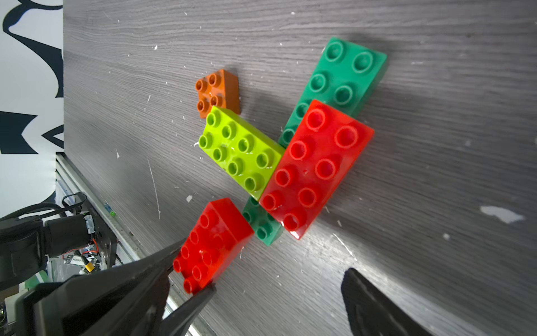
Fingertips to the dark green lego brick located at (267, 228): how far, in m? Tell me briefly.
About 0.036 m straight-line.
